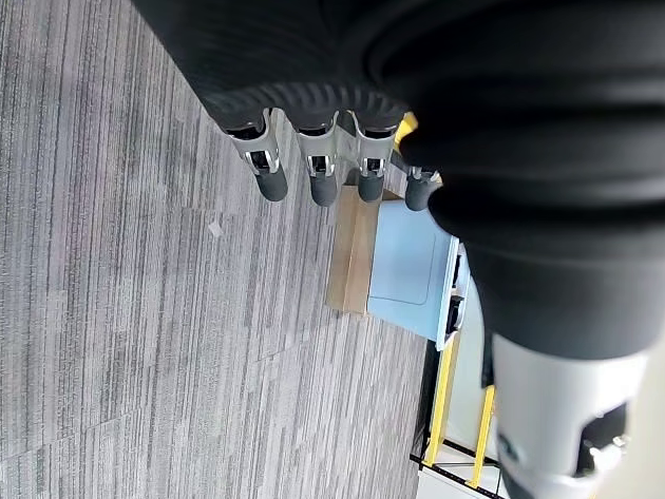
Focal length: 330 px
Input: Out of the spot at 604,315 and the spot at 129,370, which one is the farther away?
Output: spot at 129,370
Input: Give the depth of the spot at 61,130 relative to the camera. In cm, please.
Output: 45.4
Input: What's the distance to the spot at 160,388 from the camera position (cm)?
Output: 60.8
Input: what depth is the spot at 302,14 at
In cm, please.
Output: 6.4
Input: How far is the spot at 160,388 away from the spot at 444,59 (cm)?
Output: 70.8
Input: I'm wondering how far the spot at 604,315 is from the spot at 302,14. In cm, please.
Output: 7.6
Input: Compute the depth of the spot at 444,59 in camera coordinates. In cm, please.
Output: 5.4
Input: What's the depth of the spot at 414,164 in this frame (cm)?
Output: 7.4
